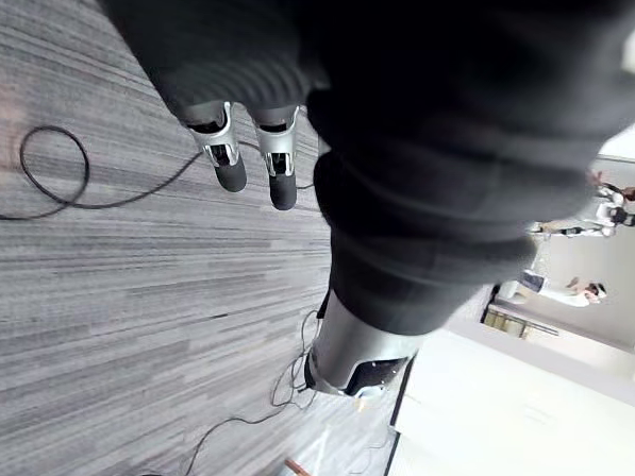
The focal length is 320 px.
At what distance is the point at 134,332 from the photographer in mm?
711

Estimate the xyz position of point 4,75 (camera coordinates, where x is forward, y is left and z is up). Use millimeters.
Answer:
(442, 421, 218)

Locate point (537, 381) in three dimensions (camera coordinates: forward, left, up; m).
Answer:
(2.110, -1.471, -0.964)

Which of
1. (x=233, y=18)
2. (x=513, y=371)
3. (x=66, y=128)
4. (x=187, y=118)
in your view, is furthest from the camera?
(x=513, y=371)

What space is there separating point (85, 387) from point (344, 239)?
81.7 cm

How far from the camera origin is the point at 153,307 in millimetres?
731

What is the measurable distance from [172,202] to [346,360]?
2.283 feet

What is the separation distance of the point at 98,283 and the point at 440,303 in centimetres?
71.5

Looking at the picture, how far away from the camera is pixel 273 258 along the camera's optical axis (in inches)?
38.00

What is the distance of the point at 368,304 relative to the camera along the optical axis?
2.63 inches

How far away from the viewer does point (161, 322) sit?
0.756 m

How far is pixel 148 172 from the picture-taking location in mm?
635

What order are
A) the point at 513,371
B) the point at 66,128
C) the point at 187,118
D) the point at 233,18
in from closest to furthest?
the point at 233,18 < the point at 187,118 < the point at 66,128 < the point at 513,371

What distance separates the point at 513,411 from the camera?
86.37 inches

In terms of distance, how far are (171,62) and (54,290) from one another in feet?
2.194

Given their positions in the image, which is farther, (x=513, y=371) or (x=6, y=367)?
(x=513, y=371)

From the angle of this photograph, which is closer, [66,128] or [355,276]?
[355,276]

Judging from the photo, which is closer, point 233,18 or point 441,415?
point 233,18

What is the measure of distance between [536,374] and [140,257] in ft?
8.164

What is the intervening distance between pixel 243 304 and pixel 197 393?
0.894ft

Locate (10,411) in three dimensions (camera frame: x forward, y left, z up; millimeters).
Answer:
(552, 533, -302)

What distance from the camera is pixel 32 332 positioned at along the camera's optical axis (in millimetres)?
553

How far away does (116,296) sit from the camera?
65.8 cm
